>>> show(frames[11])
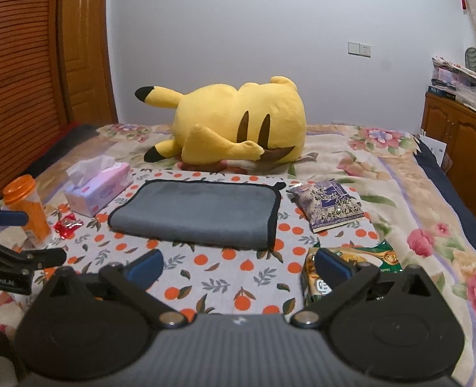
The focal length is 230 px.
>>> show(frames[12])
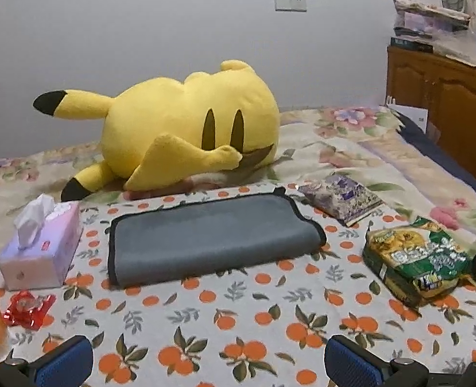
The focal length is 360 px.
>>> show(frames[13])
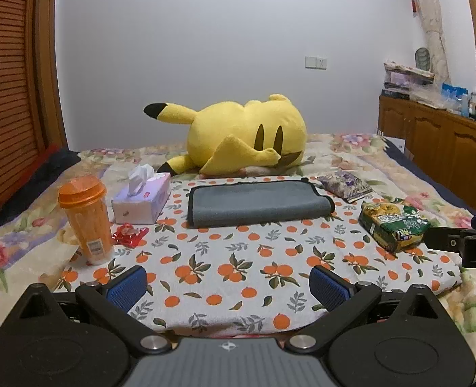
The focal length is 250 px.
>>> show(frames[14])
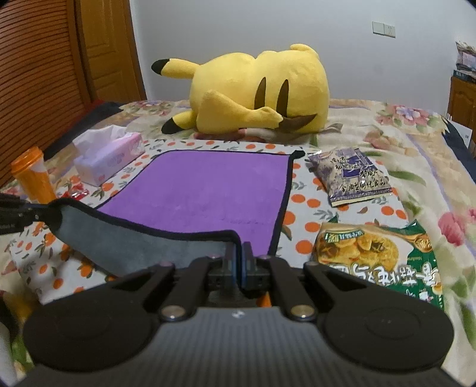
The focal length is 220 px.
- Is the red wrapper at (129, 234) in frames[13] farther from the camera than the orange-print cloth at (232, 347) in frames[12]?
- yep
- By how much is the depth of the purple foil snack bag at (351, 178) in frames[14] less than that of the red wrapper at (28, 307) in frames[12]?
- 0.08 m
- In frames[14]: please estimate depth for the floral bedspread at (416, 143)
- approximately 0.48 m
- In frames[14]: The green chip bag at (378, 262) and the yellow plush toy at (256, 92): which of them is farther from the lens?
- the yellow plush toy
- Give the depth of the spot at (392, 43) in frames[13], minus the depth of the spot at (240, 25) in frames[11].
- 0.28 m
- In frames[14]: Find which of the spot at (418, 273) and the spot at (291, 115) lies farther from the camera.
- the spot at (291, 115)
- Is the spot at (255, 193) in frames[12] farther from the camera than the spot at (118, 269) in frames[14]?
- yep
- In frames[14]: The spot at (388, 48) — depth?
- approximately 0.98 m
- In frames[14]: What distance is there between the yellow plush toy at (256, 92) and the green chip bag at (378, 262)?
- approximately 0.47 m
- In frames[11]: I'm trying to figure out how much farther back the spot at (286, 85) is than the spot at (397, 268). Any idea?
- approximately 0.34 m
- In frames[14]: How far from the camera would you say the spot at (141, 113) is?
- approximately 0.84 m
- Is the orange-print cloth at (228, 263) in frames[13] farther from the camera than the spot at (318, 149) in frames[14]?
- nope
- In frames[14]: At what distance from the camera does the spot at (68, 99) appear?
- approximately 0.69 m
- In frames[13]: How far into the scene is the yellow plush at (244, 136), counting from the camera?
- approximately 0.76 m
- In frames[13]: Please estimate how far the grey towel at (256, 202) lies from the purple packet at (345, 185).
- approximately 0.24 m
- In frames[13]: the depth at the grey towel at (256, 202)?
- approximately 0.53 m
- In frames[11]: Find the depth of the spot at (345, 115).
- approximately 1.48 m
